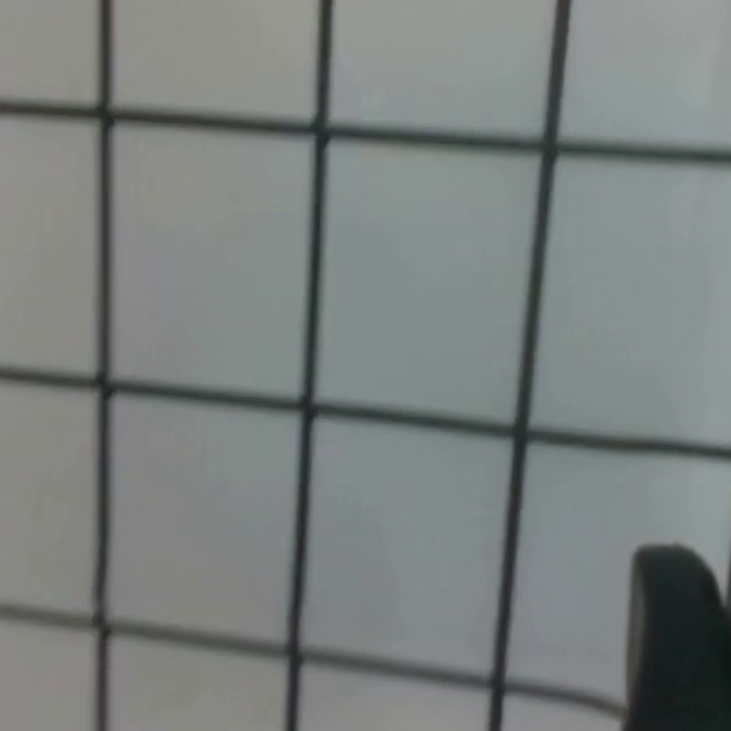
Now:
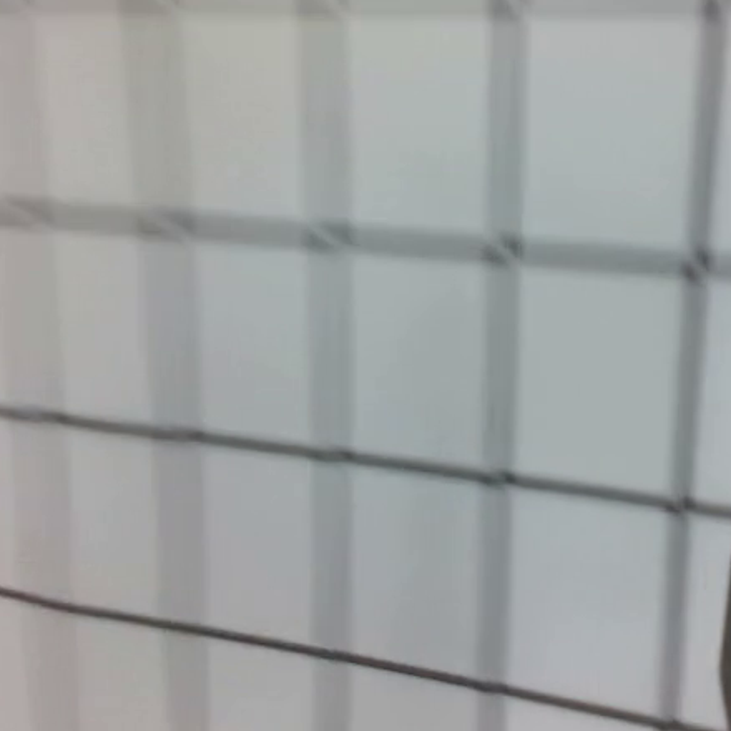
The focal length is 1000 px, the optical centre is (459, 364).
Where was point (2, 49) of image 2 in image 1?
out of view
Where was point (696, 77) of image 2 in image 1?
out of view
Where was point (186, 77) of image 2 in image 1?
out of view
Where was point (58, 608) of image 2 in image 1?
out of view
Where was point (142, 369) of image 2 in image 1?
out of view
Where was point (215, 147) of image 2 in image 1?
out of view
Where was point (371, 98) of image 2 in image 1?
out of view
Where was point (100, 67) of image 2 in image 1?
out of view
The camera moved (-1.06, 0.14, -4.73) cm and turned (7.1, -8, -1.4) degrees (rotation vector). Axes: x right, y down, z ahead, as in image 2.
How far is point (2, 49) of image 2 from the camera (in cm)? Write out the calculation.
In image 1: out of view, so can't triangulate
Estimated depth ~ 30.9 cm
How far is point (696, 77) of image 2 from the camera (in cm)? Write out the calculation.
In image 1: out of view, so can't triangulate
Estimated depth ~ 24.5 cm
